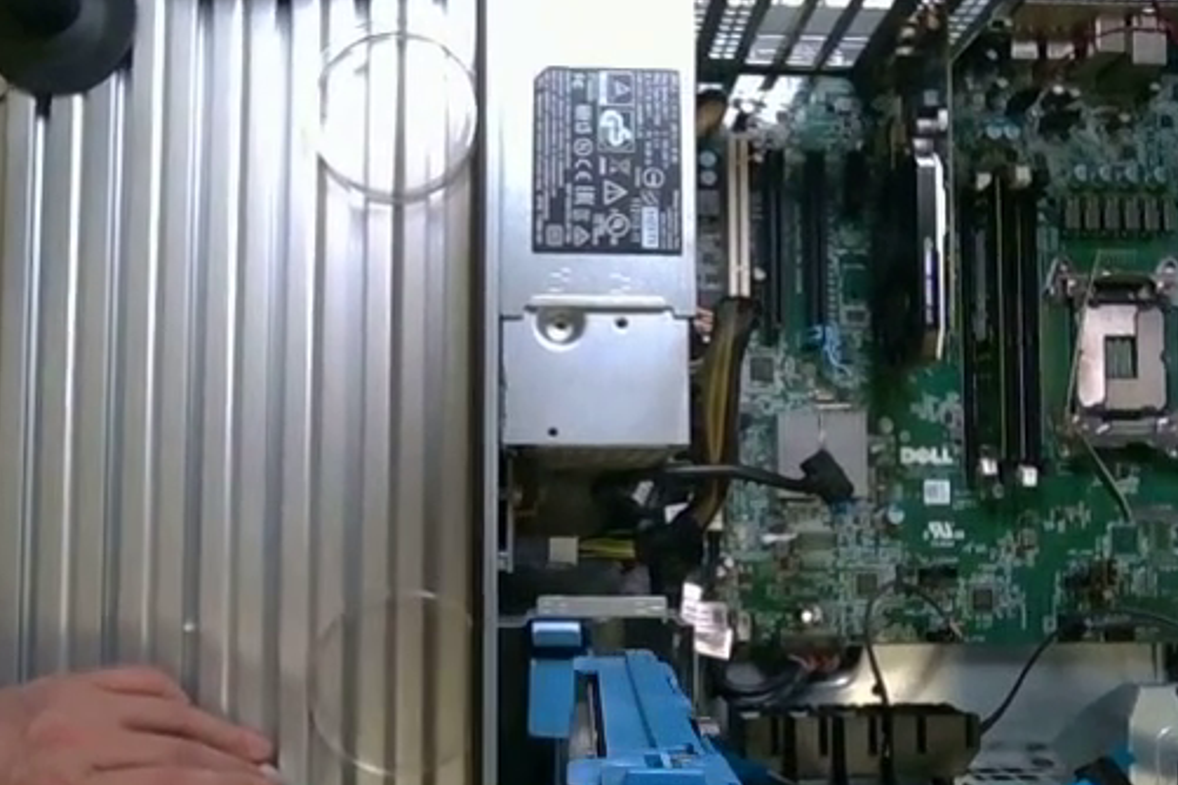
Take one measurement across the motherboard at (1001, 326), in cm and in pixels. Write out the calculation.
True size ≈ 30.0 cm
Endpoints: (996, 48), (1008, 642)
Apparent size = √((1008 − 996)² + (642 − 48)²) = 594 px
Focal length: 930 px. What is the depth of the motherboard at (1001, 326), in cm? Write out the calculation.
Distance from the camera = focal length × true size ÷ apparent size = 930 × 30.0 ÷ 594 = 47.0 cm
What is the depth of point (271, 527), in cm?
47.3
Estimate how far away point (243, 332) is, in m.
0.48
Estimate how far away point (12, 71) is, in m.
0.47
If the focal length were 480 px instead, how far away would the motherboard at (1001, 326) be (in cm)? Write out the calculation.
Distance from the camera = focal length × true size ÷ apparent size = 480 × 30.0 ÷ 594 = 24.2 cm
